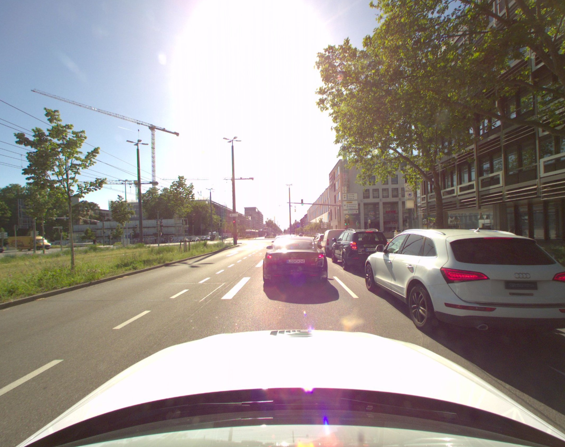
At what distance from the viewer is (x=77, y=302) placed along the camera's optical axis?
19.4 ft

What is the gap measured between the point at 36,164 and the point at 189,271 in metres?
6.06

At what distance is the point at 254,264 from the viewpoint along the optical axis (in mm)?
13005

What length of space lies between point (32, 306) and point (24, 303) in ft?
1.22

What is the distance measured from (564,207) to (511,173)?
4084mm

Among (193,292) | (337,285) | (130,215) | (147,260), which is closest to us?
(193,292)

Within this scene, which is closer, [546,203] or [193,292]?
[193,292]

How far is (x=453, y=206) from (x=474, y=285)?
26478 mm

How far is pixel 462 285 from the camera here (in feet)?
11.1

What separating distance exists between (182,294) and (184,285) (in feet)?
3.99

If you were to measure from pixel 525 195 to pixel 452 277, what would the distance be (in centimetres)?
1941

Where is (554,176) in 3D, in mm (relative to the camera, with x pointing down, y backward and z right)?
(-2692, -14781, 16023)

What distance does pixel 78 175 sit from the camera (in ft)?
32.9

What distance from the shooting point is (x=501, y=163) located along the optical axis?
67.3ft

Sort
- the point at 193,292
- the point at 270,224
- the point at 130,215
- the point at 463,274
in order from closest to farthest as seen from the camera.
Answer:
the point at 463,274 < the point at 193,292 < the point at 130,215 < the point at 270,224

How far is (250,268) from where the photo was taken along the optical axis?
37.1ft

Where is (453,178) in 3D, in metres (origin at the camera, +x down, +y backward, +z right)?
(-4.48, -25.65, 17.30)

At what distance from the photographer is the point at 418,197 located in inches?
1193

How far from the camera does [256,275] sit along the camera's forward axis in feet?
31.1

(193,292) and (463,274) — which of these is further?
(193,292)

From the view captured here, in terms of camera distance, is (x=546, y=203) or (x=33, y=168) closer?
(x=33, y=168)

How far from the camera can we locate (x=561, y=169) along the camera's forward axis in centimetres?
1442

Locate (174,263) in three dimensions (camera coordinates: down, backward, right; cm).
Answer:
(209, -1348, -567)
